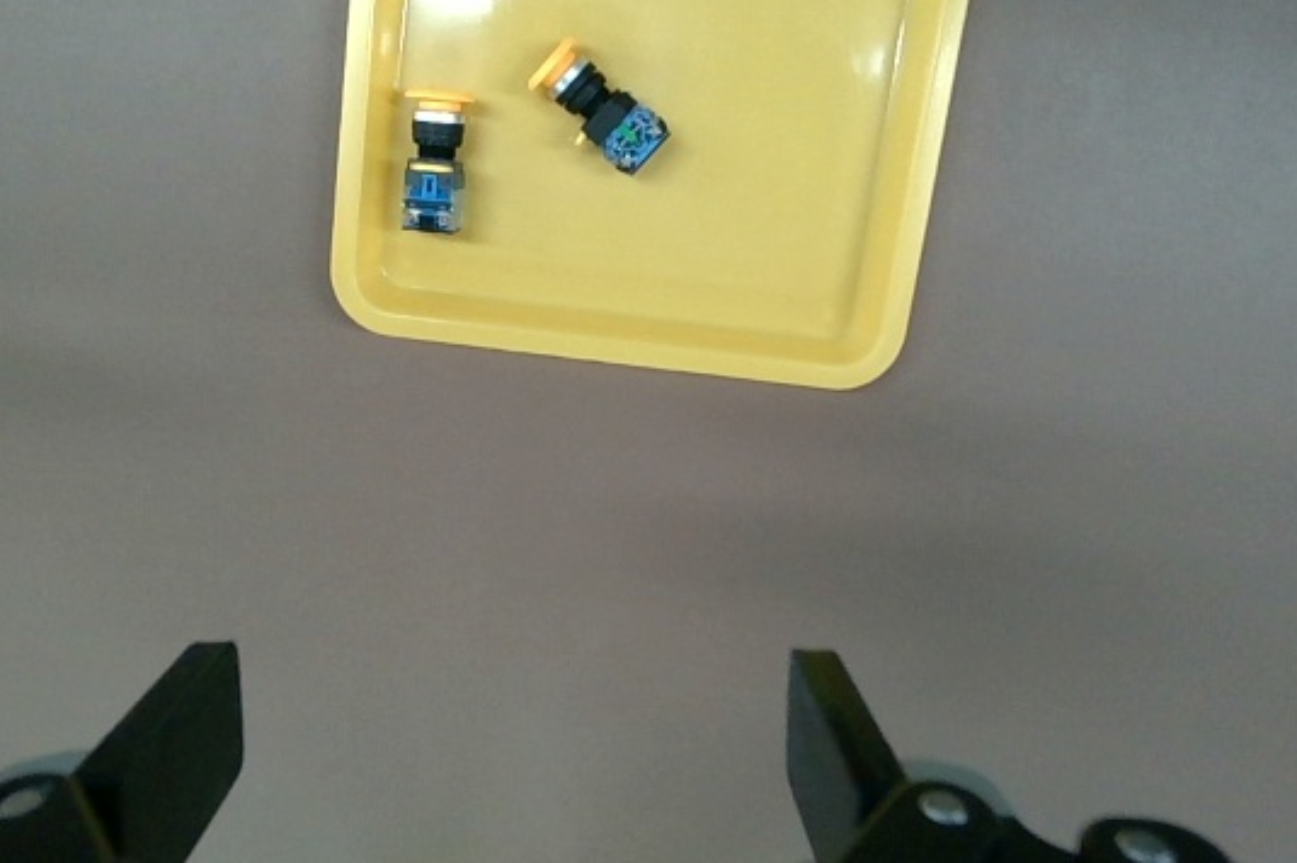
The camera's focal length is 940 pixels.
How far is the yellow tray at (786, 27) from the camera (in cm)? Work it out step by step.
Physical size ≈ 33.5 cm
Edges: (345, 84), (937, 158)
Size in pixels = sqrt((937 - 345)^2 + (158 - 84)^2) = 597 px
Depth = focal length * physical size / size in pixels = 940 * 33.5 / 597 = 52.7 cm
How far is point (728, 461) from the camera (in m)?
0.58
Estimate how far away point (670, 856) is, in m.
0.63
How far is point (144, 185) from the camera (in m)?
0.56
